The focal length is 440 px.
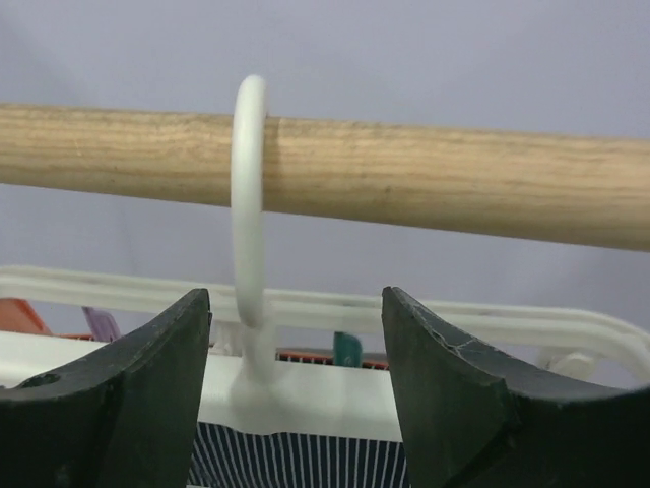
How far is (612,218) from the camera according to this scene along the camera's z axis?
0.108 meters

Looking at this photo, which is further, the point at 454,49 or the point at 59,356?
the point at 454,49

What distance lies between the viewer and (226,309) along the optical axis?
0.640ft

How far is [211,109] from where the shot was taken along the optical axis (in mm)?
437

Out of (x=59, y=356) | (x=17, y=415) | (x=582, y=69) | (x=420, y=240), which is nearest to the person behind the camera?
(x=17, y=415)

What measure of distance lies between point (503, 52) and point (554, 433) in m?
0.415

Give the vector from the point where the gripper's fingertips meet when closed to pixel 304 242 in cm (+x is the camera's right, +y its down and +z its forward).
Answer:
(-1.5, -1.9, 35.7)

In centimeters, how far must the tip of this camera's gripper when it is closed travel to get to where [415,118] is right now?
32.6

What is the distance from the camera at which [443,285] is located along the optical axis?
1.707 ft

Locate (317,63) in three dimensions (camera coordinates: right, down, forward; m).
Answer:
(-0.008, -0.169, 0.412)

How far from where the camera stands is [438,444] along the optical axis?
0.092m

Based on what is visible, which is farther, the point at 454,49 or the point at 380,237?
the point at 380,237

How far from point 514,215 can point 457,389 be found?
0.171 feet

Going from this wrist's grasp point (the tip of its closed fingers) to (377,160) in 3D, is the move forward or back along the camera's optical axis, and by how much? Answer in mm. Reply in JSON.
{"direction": "back", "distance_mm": 33}

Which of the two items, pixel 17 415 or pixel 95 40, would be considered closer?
pixel 17 415

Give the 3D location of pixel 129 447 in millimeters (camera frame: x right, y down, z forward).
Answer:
(-35, 37, 77)

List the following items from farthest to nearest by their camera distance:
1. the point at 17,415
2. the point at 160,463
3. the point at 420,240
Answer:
the point at 420,240 → the point at 160,463 → the point at 17,415

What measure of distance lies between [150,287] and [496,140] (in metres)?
0.193

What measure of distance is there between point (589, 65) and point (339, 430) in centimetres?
39.2

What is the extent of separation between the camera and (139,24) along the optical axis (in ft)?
1.325

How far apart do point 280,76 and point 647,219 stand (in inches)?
14.49

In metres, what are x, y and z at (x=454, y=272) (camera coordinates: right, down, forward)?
(0.147, 0.033, 0.511)

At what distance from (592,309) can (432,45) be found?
35.1cm

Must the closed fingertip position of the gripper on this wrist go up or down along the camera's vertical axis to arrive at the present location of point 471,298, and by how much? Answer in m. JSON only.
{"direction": "down", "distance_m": 0.047}

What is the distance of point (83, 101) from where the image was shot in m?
0.441

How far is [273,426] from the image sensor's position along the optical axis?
17.4 centimetres

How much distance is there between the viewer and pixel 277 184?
4.81 inches
